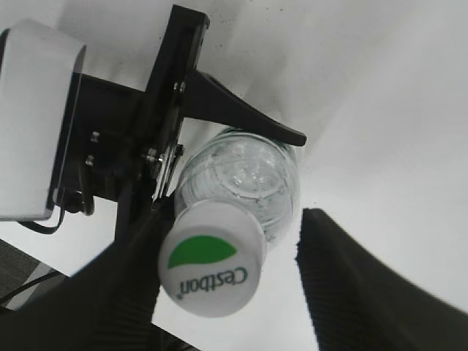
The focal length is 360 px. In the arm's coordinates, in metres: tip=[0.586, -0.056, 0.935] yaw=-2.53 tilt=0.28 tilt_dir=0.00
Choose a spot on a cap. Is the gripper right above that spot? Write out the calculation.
Cap: pixel (213, 257)
Where the gripper would land: (232, 237)
Offset right in the picture: about -0.003 m
Offset up in the picture: about 0.001 m
Picture right, in the arm's axes = (cos(yaw), sin(yaw)) = (cos(-2.53), sin(-2.53)) = (-0.819, -0.574)
Picture up, in the arm's axes = (-sin(yaw), cos(yaw)) = (0.574, -0.819)
Move = offset right * picture right + offset up * picture up = -0.003 * (-0.819, -0.574) + 0.001 * (0.574, -0.819) = (0.003, 0.001) m
New position = tip + move = (0.586, -0.056) + (0.003, 0.001) = (0.589, -0.055) m
Distance to move = sqrt(0.003^2 + 0.001^2) = 0.003 m
Lined up (within 0.02 m)? 0.003 < 0.02, so yes
